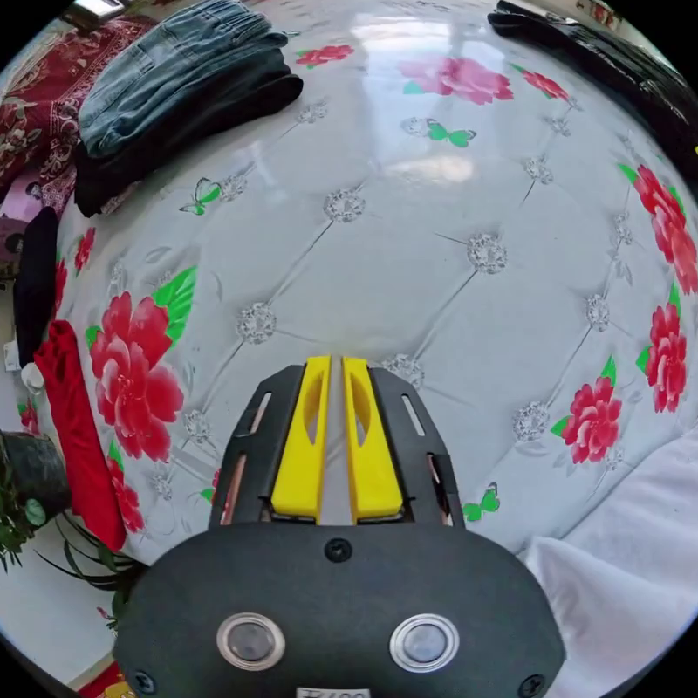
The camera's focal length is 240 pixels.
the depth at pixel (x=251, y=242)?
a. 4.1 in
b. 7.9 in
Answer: b
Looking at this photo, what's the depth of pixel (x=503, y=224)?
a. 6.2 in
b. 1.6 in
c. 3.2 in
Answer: a
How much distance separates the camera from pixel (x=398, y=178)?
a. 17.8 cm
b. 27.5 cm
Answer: a
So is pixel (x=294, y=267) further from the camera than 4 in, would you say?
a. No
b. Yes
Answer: b
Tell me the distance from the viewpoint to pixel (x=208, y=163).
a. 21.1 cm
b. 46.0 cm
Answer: a
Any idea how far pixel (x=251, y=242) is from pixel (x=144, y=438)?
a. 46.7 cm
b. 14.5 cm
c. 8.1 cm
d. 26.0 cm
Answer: d
